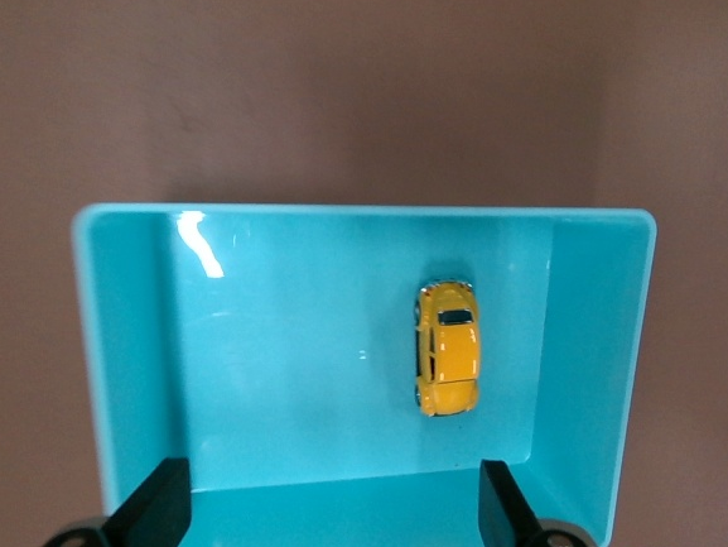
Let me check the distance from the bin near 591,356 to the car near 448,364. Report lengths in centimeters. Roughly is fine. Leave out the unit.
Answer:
10
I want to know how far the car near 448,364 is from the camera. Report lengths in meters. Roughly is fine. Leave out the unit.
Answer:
0.34
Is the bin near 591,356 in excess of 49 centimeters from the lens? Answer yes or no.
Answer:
no
